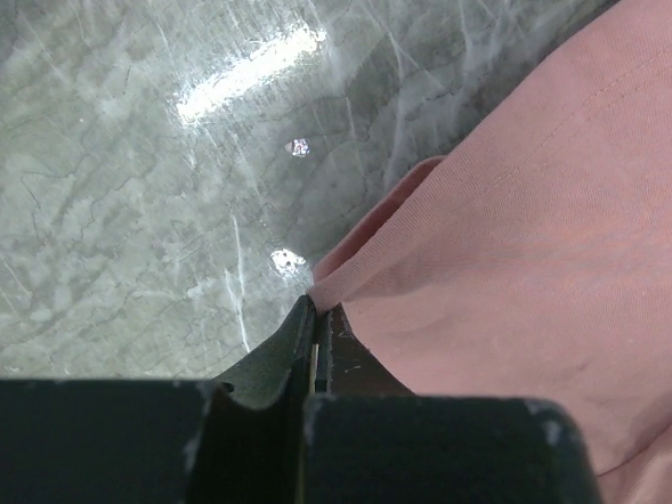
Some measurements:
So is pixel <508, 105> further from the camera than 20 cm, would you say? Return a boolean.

False

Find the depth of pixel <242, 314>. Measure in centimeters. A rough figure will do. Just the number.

17

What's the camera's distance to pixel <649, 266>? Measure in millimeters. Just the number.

153

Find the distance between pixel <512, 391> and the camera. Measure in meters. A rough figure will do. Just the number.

0.18

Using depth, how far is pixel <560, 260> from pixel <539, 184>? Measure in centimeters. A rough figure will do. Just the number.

3

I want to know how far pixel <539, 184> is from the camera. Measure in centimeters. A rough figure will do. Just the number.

14

